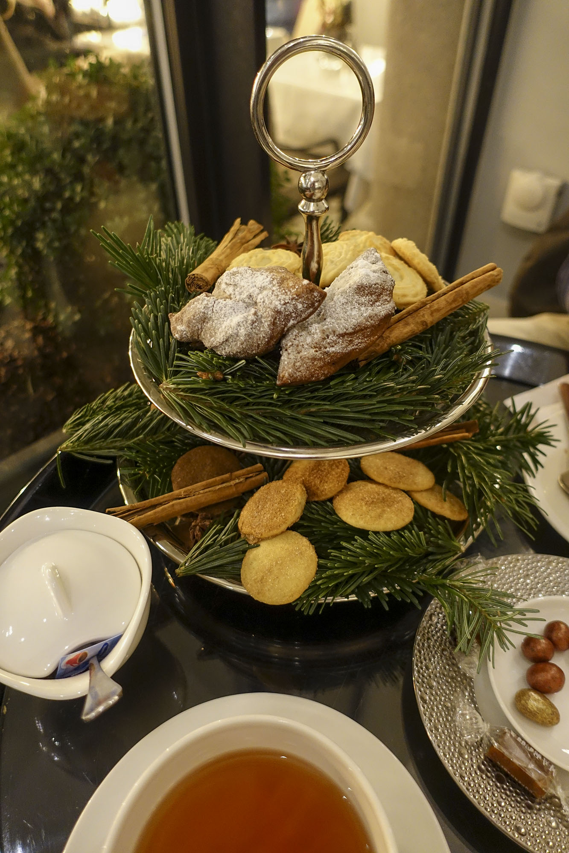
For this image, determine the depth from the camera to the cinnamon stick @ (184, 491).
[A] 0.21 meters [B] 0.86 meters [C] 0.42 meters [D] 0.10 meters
C
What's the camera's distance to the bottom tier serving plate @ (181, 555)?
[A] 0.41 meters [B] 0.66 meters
A
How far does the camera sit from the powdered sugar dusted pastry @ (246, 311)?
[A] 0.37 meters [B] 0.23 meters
A
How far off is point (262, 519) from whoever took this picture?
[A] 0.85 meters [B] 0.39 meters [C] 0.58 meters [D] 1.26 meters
B
